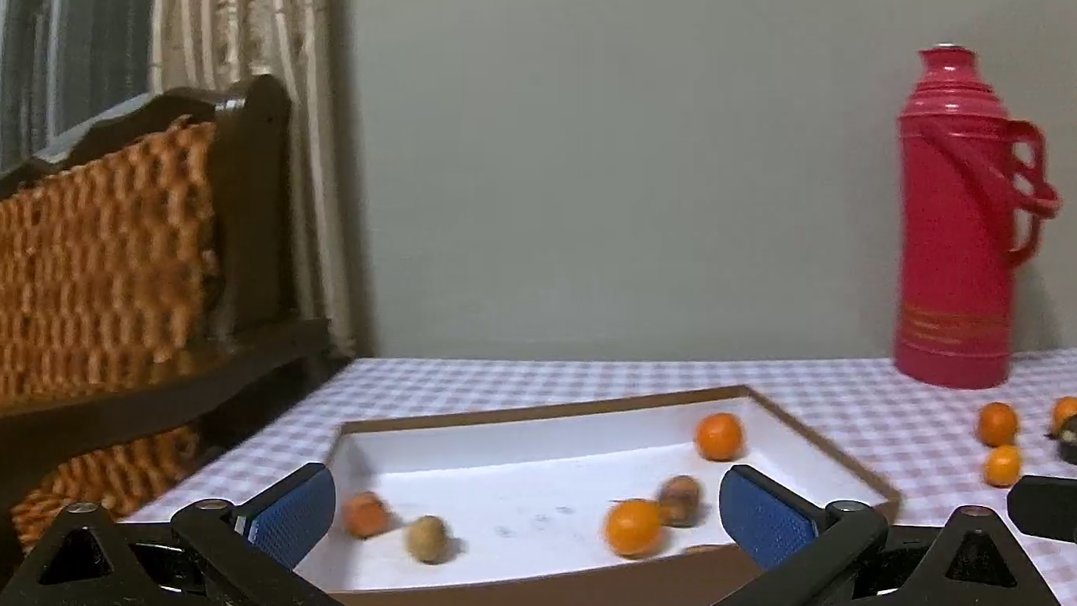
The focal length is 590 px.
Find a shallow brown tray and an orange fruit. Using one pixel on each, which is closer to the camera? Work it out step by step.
Shallow brown tray: pixel (546, 595), depth ≈ 24.3 cm
Orange fruit: pixel (717, 437), depth ≈ 42.2 cm
Depths: 24.3 < 42.2
Answer: shallow brown tray
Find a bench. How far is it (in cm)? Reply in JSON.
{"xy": [123, 269], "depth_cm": 65.9}
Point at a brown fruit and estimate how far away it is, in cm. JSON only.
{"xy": [679, 500], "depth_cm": 34.1}
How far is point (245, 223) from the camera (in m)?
0.67
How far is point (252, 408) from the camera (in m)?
0.62
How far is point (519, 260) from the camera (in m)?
0.76
